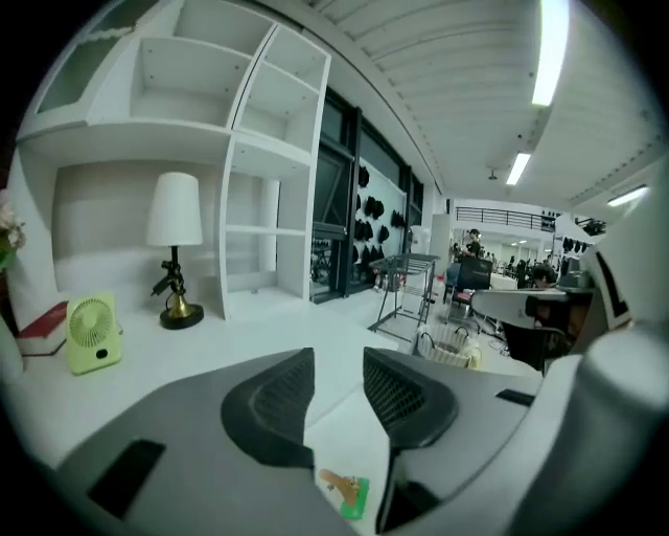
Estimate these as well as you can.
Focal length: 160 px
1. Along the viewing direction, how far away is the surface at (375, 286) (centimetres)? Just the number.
212
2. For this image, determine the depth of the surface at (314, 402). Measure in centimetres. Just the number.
20
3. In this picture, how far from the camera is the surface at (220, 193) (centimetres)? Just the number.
34
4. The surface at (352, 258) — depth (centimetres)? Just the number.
174
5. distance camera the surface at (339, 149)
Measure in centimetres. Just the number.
129
